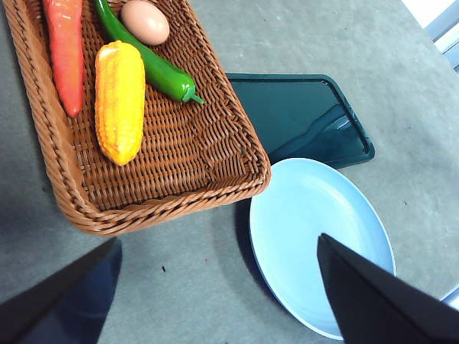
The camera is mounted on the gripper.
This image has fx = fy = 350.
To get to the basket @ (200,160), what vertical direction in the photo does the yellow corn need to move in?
down

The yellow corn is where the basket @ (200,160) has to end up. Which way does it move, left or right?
left

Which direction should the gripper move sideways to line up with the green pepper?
left

